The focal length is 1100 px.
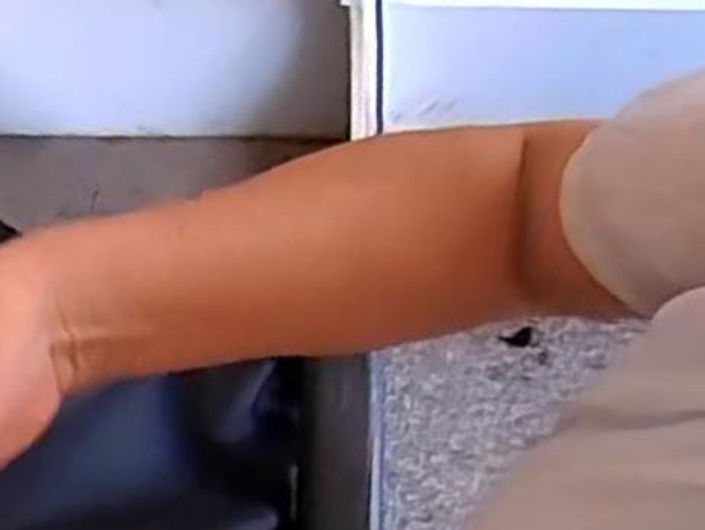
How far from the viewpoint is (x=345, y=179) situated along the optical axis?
0.390 m

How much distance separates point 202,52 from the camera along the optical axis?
1.676 m

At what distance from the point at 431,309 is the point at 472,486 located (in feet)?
3.749

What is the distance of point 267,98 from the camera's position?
174.9 cm

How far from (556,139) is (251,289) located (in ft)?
0.431

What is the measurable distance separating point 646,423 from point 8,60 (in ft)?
5.195

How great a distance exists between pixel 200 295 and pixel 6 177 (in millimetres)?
1605

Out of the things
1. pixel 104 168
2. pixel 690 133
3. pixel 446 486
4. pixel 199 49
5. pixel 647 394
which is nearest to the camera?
pixel 647 394

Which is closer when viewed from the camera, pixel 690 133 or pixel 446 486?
pixel 690 133

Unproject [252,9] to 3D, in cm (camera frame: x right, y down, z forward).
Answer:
(-14.5, -37.1, 159.6)

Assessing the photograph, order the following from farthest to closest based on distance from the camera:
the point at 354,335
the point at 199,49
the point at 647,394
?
the point at 199,49 → the point at 354,335 → the point at 647,394

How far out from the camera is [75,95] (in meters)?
1.763

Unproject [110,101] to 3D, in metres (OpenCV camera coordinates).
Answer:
(-0.388, -0.262, 1.768)

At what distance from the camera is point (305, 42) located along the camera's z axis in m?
1.651

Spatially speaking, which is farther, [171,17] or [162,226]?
[171,17]

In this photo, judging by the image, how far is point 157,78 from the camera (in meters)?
1.724

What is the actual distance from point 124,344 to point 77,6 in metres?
1.390

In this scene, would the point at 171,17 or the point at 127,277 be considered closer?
the point at 127,277

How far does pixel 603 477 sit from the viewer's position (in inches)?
11.74

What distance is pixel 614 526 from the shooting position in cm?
28.6

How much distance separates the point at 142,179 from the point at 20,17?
35.9cm

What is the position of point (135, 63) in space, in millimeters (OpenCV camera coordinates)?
(-337, -312, 1703)

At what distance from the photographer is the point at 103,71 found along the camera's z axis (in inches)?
67.83
